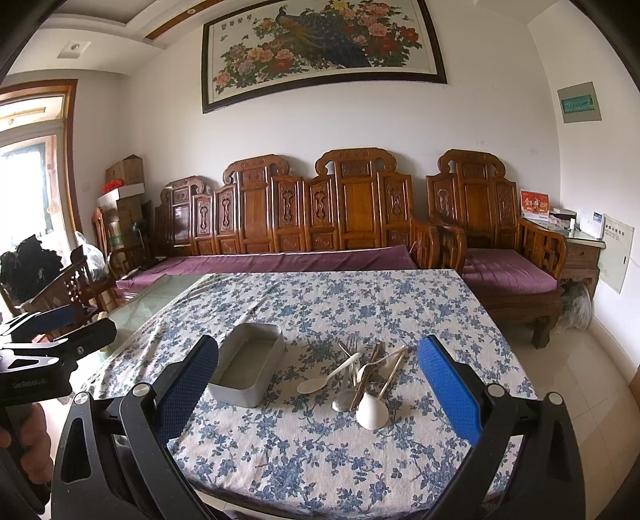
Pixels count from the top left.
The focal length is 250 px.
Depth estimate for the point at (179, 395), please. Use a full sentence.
From the viewpoint of this photo, the point at (179, 395) is 7.1 cm away.
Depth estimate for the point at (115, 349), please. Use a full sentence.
From the viewpoint of this photo, the point at (115, 349) is 54.7 cm away.
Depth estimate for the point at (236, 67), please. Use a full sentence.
From the viewpoint of this photo, the point at (236, 67) is 132.6 cm away.
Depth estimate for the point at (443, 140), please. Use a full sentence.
From the viewpoint of this photo, the point at (443, 140) is 131.6 cm away.
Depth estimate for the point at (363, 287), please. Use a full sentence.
From the viewpoint of this photo, the point at (363, 287) is 82.1 cm away.
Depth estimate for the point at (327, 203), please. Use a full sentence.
From the viewpoint of this photo, the point at (327, 203) is 155.1 cm away.
